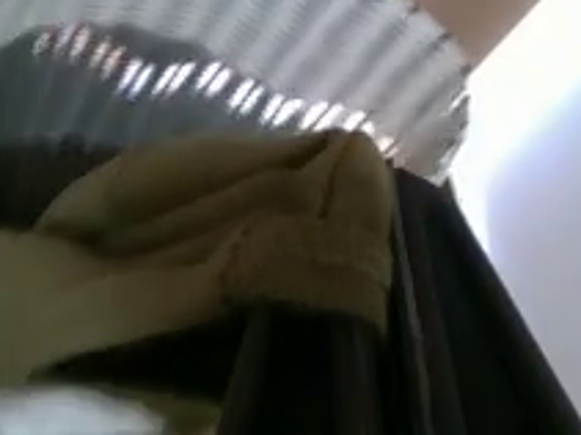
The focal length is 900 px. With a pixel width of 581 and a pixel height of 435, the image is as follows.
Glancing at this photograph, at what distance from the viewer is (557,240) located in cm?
101.8

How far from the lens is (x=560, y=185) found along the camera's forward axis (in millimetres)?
1020

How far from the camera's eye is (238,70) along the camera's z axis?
0.783 m

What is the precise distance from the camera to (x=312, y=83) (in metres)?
0.782

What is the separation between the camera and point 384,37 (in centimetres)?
74.0

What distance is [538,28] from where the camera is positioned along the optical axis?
106.5cm

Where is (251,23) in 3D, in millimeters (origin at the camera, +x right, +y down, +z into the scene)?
(-32, -162, 756)

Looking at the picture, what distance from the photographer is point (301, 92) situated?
79.1 centimetres

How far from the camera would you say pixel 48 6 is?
2.176 ft

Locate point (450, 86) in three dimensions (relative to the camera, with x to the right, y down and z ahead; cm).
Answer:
(12.8, -10.5, 72.1)

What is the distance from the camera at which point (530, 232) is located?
1.061 m

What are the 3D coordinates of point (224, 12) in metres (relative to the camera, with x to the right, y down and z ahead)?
(-0.054, -0.169, 0.744)

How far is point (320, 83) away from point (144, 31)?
15.5 centimetres
